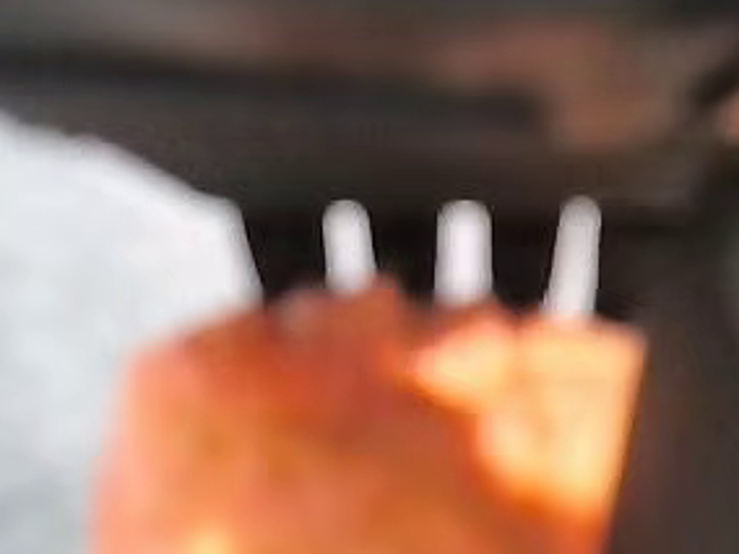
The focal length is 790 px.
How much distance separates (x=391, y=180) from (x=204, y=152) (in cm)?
1.6

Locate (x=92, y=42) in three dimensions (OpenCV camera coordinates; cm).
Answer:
(-1.7, -1.4, 5.5)

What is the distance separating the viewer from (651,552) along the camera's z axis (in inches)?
2.20

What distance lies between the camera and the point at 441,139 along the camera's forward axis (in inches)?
2.48

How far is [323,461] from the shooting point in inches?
3.34

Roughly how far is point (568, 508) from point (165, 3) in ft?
0.19

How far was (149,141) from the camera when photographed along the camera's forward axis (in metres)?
0.07

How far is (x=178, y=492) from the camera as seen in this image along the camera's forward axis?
86 mm

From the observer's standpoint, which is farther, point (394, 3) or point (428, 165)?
point (428, 165)

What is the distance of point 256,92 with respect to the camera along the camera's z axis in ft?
0.19

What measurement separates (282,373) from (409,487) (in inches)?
0.80

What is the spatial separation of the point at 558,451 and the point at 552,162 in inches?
1.31

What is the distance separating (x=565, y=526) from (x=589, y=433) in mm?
11

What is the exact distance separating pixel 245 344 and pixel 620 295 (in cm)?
4.7

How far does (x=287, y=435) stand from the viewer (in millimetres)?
86

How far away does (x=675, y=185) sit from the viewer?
0.07m

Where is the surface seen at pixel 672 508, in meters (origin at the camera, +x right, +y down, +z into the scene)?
(0.022, 0.017, 0.054)

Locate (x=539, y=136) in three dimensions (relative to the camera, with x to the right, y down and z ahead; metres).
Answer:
(0.013, -0.010, 0.061)

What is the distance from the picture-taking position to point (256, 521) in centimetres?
8.3

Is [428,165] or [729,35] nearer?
[729,35]
